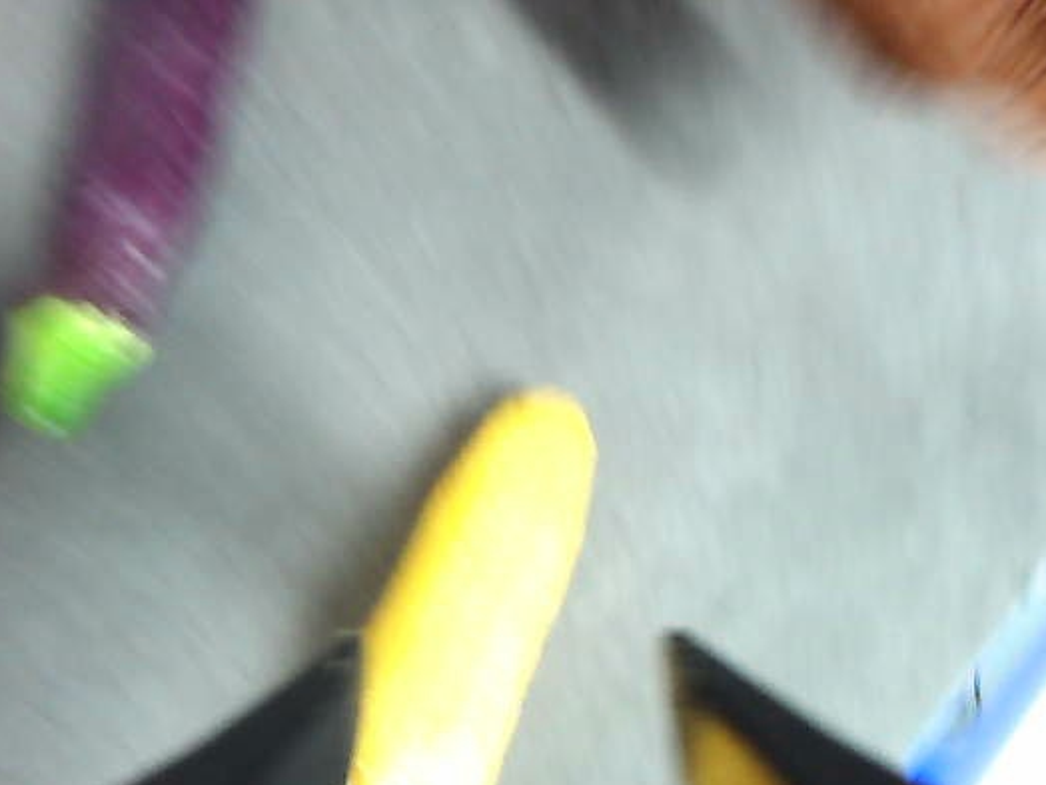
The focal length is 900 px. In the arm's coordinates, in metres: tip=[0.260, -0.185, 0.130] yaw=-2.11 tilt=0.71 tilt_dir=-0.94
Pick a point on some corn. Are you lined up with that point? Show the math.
Corn: pixel (466, 638)
Going straight down, the gripper lands at: (408, 693)
Offset right in the image ≈ 0.013 m
Offset up in the image ≈ 0.013 m
Image right, in the arm's axes = (cos(yaw), sin(yaw)) = (cos(-2.11), sin(-2.11)) = (-0.513, -0.858)
Image up, in the arm's axes = (-sin(yaw), cos(yaw)) = (0.858, -0.513)
Move = offset right × image right + offset up × image up = 0.013 × (-0.513, -0.858) + 0.013 × (0.858, -0.513) = (0.004, -0.018) m
Target = tip + move = (0.260, -0.185) + (0.004, -0.018) = (0.264, -0.203) m
Distance to move = √(0.004² + (-0.018)²) = 0.018 m
Lined up (within 0.02 m)? 0.018 < 0.02, so yes
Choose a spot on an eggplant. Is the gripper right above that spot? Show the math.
Eggplant: pixel (146, 178)
Going straight down, the gripper lands at: (408, 693)
Offset right in the image ≈ -0.067 m
Offset up in the image ≈ 0.124 m
Image right, in the arm's axes = (cos(yaw), sin(yaw)) = (cos(-2.11), sin(-2.11)) = (-0.513, -0.858)
Image up, in the arm's axes = (-sin(yaw), cos(yaw)) = (0.858, -0.513)
Move = offset right × image right + offset up × image up = -0.067 × (-0.513, -0.858) + 0.124 × (0.858, -0.513) = (0.141, -0.006) m
Target = tip + move = (0.260, -0.185) + (0.141, -0.006) = (0.401, -0.191) m
Distance to move = √(0.141² + (-0.006)²) = 0.141 m
Lined up (within 0.02 m)? 0.141 ≥ 0.02, so no
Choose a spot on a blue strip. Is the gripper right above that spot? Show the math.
Blue strip: pixel (1043, 600)
Going straight down, the gripper lands at: (408, 693)
Offset right in the image ≈ 0.241 m
Offset up in the image ≈ 0.038 m
Image right, in the arm's axes = (cos(yaw), sin(yaw)) = (cos(-2.11), sin(-2.11)) = (-0.513, -0.858)
Image up, in the arm's axes = (-sin(yaw), cos(yaw)) = (0.858, -0.513)
Move = offset right × image right + offset up × image up = 0.241 × (-0.513, -0.858) + 0.038 × (0.858, -0.513) = (-0.091, -0.226) m
Target = tip + move = (0.260, -0.185) + (-0.091, -0.226) = (0.169, -0.411) m
Distance to move = √((-0.091)² + (-0.226)²) = 0.244 m
Lined up (within 0.02 m)? 0.244 ≥ 0.02, so no
